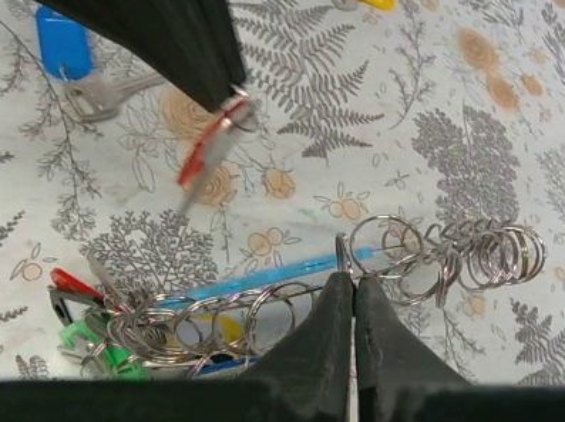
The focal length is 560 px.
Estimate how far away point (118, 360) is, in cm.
22.5
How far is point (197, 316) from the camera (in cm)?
25.0
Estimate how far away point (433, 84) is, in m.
0.394
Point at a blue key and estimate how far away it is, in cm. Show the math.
Location: (63, 37)
Opposite edges: (41, 45), (87, 38)
Size in the image = √((87 - 41)² + (45 - 38)²) = 47 px
Actual size ≈ 2.2 cm
Distance from the camera = focal length × actual size / size in the image = 560 × 2.2 / 47 = 26.2 cm
